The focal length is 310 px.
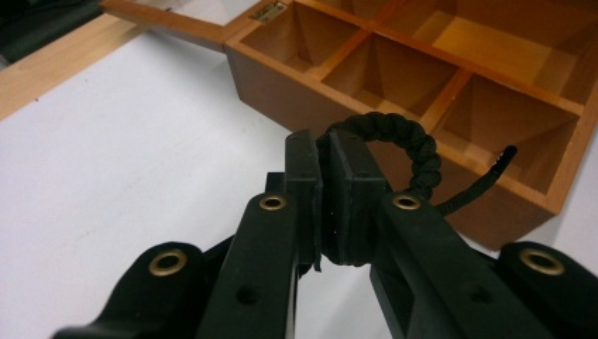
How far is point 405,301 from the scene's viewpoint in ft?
0.24

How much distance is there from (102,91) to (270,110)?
14.7cm

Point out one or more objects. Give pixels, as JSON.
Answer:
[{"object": "black braided cord bracelet", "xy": [395, 137]}]

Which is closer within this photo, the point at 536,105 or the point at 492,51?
the point at 536,105

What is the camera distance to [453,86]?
163mm

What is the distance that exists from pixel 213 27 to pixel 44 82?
19.6 centimetres

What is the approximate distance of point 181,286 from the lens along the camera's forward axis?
5.5 cm

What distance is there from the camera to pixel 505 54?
0.810 feet

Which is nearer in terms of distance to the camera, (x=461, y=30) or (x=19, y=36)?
(x=461, y=30)

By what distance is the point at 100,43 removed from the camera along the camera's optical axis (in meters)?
0.32

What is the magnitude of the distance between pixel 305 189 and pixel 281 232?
0.02 m

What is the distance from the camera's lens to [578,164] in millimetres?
134

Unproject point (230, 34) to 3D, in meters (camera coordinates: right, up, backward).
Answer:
(-0.045, 0.089, -0.202)

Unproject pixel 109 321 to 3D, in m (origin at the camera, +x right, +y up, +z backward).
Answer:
(-0.030, -0.024, -0.047)

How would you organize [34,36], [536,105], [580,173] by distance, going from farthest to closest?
1. [34,36]
2. [580,173]
3. [536,105]

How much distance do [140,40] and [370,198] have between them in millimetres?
294

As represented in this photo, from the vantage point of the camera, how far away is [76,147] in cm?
22.1

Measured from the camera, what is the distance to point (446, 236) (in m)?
0.06
